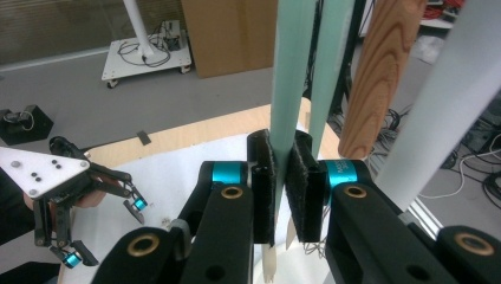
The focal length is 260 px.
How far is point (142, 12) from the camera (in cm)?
215.6
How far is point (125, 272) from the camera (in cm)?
4.8
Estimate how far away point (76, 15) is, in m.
2.123
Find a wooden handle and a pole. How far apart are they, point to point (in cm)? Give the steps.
Wooden handle: at (378, 76), depth ≈ 12.2 cm
Pole: at (449, 101), depth ≈ 8.1 cm
Offset in the image plane ≈ 1.8 cm
Depth offset = 12.2 - 8.1 = 4.1 cm
Total distance = √(offset in the image plane² + depth offset²) = √(1.8² + 4.1²) = 4.5 cm
